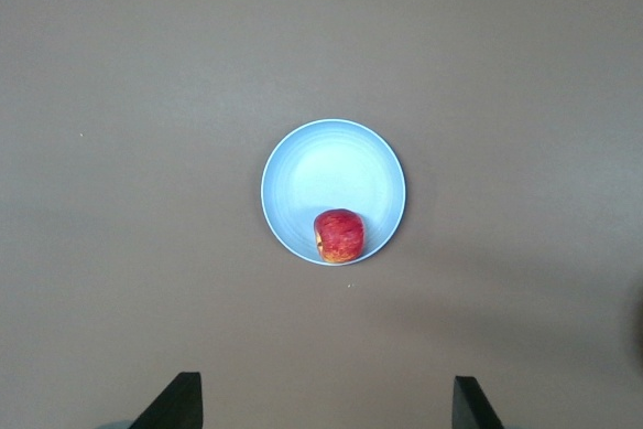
Q1. Distance the end effector must still advance to come level with the apple?
A. 15.9 cm B. 38.5 cm C. 60.0 cm D. 24.7 cm
A1. B. 38.5 cm

Q2. Does the ray from the fingers go within 1.6 cm of the apple?
A. No B. Yes
A2. A. No

